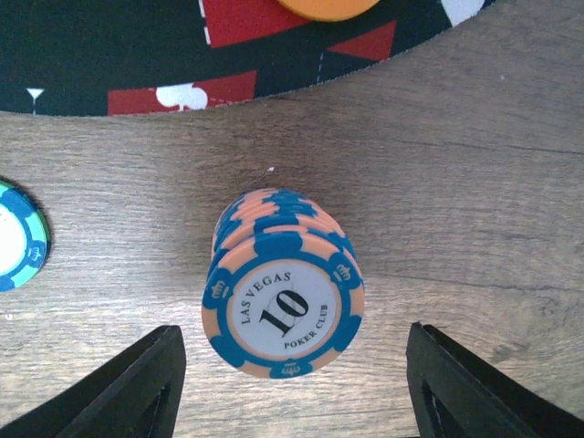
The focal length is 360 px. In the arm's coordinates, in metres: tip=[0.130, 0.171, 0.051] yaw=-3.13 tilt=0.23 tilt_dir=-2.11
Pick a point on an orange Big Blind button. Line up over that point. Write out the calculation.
Orange Big Blind button: pixel (329, 14)
Where the gripper would land: (296, 347)
Gap right in the picture: about 0.014 m
Gap up in the picture: about 0.092 m
Picture right, in the arm's axes = (cos(yaw), sin(yaw)) = (cos(-3.13), sin(-3.13)) = (-1.000, -0.012)
Picture up, in the arm's axes = (-sin(yaw), cos(yaw)) = (0.012, -1.000)
Move = gap right * picture right + gap up * picture up = 0.014 * (-1.000, -0.012) + 0.092 * (0.012, -1.000) = (-0.013, -0.092) m
Target = tip + move = (0.130, 0.171) + (-0.013, -0.092) = (0.117, 0.079) m
Distance to move = sqrt((-0.013)^2 + (-0.092)^2) = 0.093 m
Already lined up (within 0.02 m)? 0.093 >= 0.02, so no
